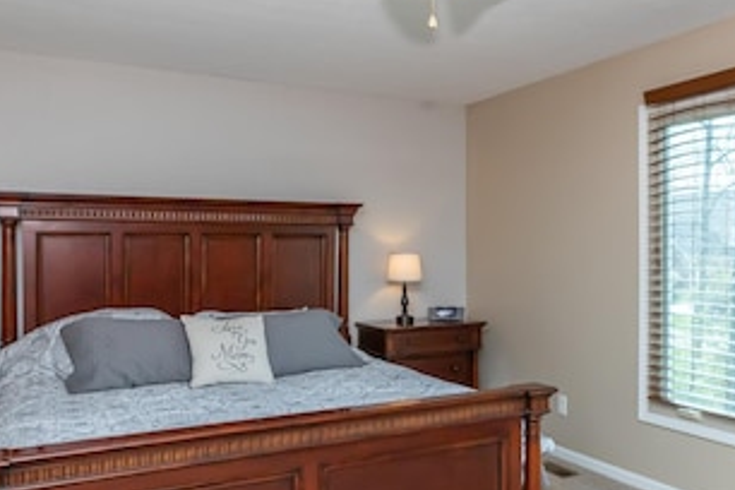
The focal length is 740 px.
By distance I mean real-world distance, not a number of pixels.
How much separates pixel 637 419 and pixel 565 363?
0.69m

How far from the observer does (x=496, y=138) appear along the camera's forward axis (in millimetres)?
5368

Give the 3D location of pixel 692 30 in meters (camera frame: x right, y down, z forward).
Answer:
(1.68, -1.10, 3.73)

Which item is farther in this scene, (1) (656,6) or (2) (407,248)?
(2) (407,248)

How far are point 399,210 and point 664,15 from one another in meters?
2.42

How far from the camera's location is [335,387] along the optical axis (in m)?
3.45

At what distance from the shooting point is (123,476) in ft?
7.78

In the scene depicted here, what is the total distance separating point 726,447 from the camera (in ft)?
11.4

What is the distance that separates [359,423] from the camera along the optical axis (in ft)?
8.92

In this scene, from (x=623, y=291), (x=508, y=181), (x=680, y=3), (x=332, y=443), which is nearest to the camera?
(x=332, y=443)

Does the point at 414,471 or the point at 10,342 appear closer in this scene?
the point at 414,471

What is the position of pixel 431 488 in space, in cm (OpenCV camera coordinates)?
(26, 97, 288)

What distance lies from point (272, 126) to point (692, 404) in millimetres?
3135

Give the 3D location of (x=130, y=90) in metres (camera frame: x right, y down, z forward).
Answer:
(-1.40, -0.92, 4.69)

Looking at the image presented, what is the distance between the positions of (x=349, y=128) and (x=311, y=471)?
3113mm

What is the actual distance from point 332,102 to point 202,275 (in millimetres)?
1535

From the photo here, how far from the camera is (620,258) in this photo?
13.7ft

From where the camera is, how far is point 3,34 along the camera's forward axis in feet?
13.4

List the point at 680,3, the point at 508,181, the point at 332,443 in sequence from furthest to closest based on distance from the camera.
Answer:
the point at 508,181 → the point at 680,3 → the point at 332,443

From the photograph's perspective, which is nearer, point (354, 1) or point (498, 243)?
point (354, 1)

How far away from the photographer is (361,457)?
2.75 metres

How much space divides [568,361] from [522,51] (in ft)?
6.32

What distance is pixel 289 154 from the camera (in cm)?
511
